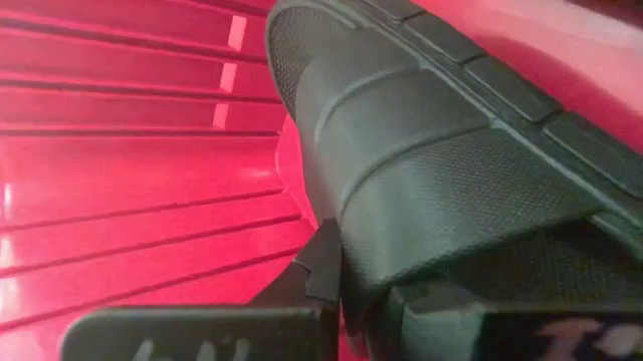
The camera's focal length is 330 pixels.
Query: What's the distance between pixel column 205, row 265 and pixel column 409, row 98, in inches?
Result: The distance from pixel column 205, row 265 to pixel column 409, row 98 is 7.2 in.
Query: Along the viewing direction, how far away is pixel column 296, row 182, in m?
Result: Pixel column 296, row 182 is at a depth of 0.286 m.
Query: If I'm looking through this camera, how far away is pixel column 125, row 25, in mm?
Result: Looking through the camera, pixel column 125, row 25 is about 186 mm away.
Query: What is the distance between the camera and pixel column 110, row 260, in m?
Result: Pixel column 110, row 260 appears at a camera distance of 0.200 m.
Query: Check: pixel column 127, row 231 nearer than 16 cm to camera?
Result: no
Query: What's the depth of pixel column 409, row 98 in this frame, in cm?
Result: Pixel column 409, row 98 has a depth from the camera of 9.6 cm.
